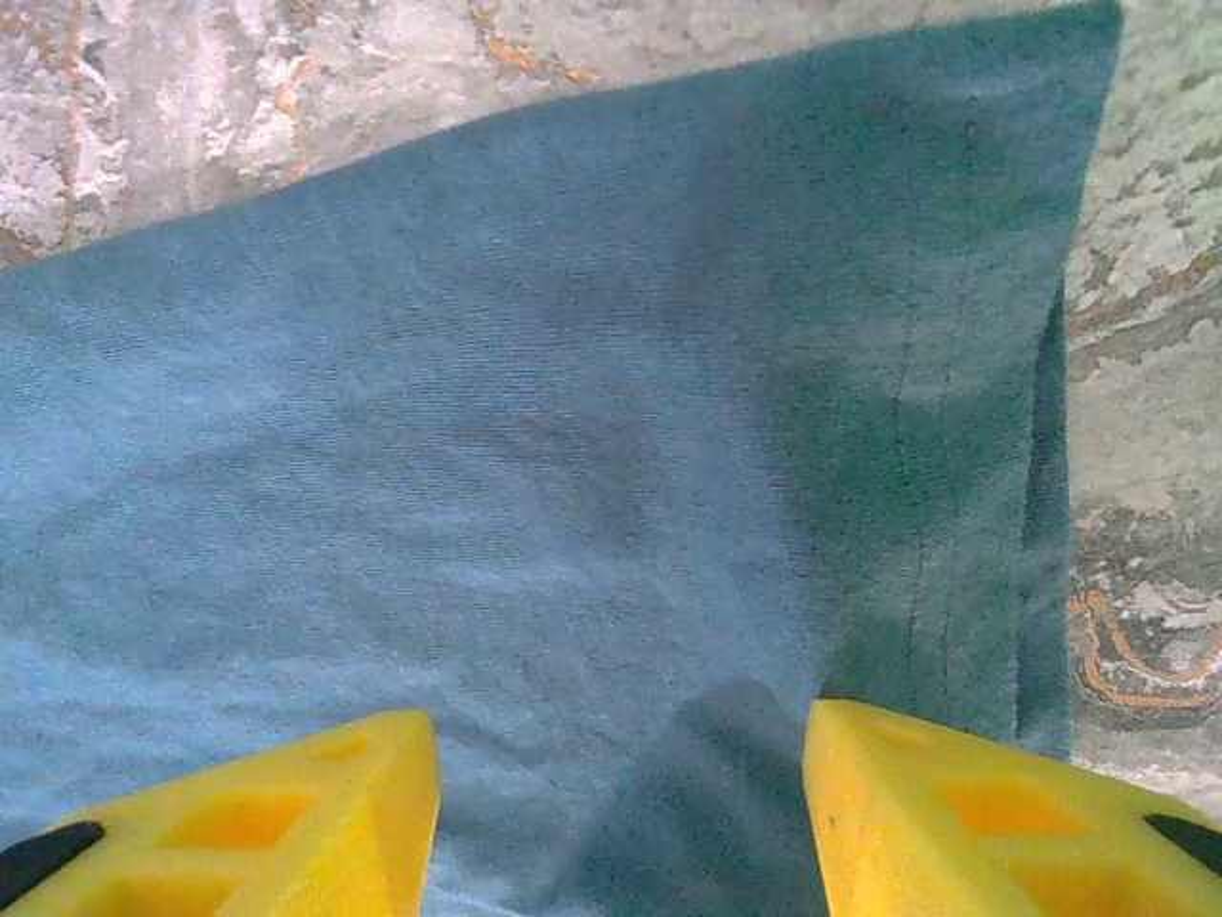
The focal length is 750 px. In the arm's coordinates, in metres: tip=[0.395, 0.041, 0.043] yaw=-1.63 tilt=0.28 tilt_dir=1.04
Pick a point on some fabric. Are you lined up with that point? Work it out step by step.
Fabric: at (608, 428)
Where the gripper would land: (659, 638)
Error right in the image: about -0.007 m
Error up in the image: about 0.035 m
Image right, in the arm's axes = (cos(yaw), sin(yaw)) = (cos(-1.63), sin(-1.63)) = (-0.059, -0.998)
Image up, in the arm's axes = (-sin(yaw), cos(yaw)) = (0.998, -0.059)
Move = error right * image right + error up * image up = -0.007 * (-0.059, -0.998) + 0.035 * (0.998, -0.059) = (0.035, 0.005) m
Target = tip + move = (0.395, 0.041) + (0.035, 0.005) = (0.430, 0.046) m
Length of the move = sqrt(0.035^2 + 0.005^2) = 0.035 m
Lined up (within 0.02 m)? 0.035 >= 0.02, so no
